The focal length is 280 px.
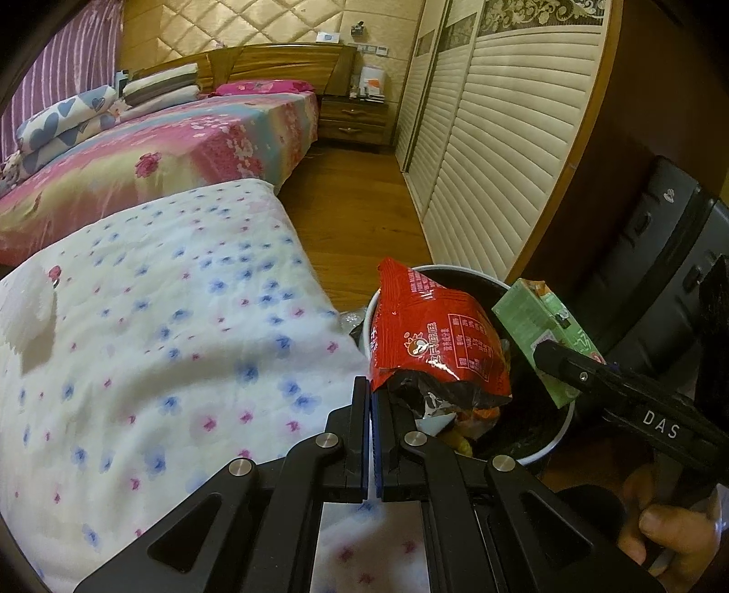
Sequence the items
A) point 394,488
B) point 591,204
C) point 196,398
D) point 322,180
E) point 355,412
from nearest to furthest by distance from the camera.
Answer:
point 394,488 → point 355,412 → point 196,398 → point 591,204 → point 322,180

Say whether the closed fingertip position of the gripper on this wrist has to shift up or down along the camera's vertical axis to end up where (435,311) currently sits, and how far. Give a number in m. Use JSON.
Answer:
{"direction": "up", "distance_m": 0.036}

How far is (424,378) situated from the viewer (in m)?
0.09

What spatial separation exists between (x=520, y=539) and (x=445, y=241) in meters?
1.13

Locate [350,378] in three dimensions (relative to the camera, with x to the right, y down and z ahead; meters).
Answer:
(-0.010, 0.038, 0.171)

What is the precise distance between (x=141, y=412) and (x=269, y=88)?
2177 millimetres

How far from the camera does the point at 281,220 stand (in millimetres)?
280

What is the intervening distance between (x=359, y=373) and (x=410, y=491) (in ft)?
0.36

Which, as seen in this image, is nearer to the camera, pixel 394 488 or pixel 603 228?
pixel 394 488

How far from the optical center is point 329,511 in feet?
0.38

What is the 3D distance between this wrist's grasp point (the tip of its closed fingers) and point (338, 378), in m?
0.04

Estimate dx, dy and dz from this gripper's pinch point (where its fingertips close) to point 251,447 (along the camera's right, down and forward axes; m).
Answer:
(-0.061, 0.035, 0.002)

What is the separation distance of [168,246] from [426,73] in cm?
204.1

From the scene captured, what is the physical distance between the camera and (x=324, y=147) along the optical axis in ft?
6.72

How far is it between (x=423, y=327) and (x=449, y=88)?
5.076 ft

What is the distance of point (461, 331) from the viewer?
0.10 metres

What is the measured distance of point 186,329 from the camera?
170 mm

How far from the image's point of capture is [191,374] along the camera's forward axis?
0.15 metres

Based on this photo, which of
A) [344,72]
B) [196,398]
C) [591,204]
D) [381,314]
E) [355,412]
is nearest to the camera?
[355,412]

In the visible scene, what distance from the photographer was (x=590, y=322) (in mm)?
508

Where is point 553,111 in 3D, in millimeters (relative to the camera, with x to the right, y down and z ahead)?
(405, -444, 405)

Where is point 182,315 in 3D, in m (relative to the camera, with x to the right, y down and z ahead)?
(-0.135, 0.000, 0.178)

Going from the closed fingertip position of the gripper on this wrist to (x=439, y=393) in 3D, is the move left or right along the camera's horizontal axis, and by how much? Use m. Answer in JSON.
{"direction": "right", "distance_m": 0.025}

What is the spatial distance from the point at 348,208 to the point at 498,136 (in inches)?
32.36

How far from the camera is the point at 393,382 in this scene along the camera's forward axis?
99 mm

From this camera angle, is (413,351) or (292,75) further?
(292,75)

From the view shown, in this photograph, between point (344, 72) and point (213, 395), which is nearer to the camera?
point (213, 395)
